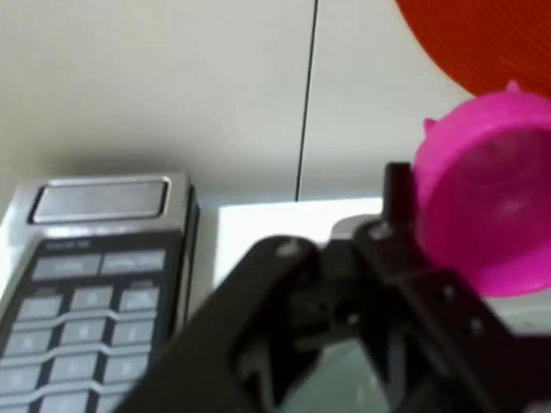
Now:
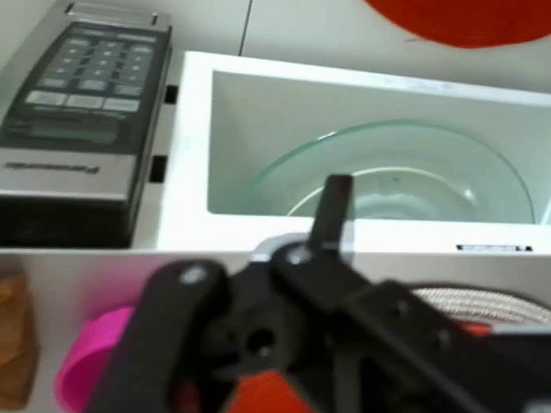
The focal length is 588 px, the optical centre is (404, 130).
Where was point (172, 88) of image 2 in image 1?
hidden
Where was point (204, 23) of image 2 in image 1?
[242, 156]
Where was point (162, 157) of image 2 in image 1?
out of view
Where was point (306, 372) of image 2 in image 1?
on the gripper
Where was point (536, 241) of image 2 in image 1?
out of view
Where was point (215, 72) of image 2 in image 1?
hidden
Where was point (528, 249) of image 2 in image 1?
out of view
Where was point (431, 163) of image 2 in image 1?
out of view
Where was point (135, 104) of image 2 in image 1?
out of view
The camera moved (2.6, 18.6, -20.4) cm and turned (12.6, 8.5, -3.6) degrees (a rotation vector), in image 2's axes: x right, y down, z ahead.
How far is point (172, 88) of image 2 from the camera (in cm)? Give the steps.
In image 1: hidden, so can't triangulate
Depth by eye ≈ 45.0 cm
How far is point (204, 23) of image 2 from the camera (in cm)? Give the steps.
In image 1: (242, 156)
Lens distortion: small
Without the rotation = (242, 156) rotated by (-12.6, -8.5, 3.6) degrees = (130, 280)
Parallax in y = 280 - 23 = 257 px
Pixels from centre = 280 - 130 = 150 px
Depth = (focal length · move down - pixels from centre · move ahead) / parallax = (588 · 18.6 - 150 · (-20.4)) / 257 = (10936.8 - (-3060)) / 257 = 13996.8 / 257 = 54.5 cm
